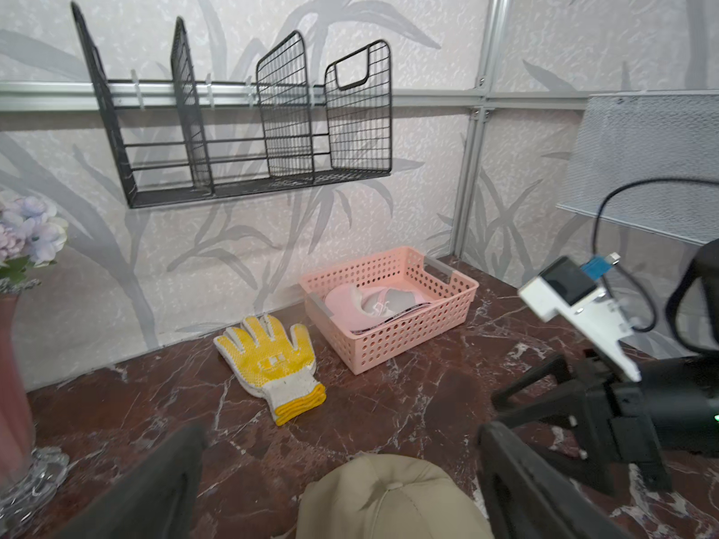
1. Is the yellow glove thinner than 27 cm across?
yep
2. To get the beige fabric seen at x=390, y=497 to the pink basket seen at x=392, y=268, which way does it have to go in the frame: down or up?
up
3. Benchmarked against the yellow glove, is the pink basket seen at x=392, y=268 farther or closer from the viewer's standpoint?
farther
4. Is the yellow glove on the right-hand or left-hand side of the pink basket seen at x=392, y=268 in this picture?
left
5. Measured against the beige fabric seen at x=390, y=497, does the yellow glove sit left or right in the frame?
left
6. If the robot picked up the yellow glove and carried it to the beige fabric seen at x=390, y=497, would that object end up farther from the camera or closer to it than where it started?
closer
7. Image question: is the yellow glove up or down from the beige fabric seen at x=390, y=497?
up
